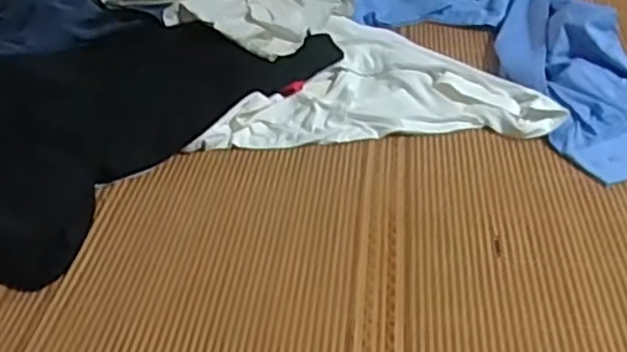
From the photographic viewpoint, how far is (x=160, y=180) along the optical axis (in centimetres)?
76.4

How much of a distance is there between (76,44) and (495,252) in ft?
1.813

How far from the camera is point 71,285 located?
2.075ft

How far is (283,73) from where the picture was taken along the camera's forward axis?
875 mm

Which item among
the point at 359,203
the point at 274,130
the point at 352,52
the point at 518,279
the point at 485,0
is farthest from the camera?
the point at 485,0

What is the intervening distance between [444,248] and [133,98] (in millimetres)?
391

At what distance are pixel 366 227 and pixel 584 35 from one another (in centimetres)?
40.8

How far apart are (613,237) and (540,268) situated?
81mm

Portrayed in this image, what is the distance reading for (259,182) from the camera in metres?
0.767

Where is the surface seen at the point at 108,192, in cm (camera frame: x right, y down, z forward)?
(-21.3, 1.7, 73.2)

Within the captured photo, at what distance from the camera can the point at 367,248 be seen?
2.194ft

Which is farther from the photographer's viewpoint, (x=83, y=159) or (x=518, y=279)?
(x=83, y=159)

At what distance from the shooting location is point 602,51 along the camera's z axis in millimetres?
889

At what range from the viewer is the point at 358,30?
0.975 metres

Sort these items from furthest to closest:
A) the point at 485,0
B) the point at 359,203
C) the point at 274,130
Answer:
the point at 485,0, the point at 274,130, the point at 359,203

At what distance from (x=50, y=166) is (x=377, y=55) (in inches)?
17.22

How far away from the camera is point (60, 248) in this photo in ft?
2.148

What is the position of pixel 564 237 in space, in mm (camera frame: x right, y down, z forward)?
(229, 56, 679)

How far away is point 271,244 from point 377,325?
5.50 inches

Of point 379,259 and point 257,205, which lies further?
point 257,205

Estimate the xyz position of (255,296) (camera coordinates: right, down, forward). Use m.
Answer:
(-0.051, 0.105, 0.628)

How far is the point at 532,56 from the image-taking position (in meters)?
0.916

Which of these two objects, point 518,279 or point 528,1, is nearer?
point 518,279
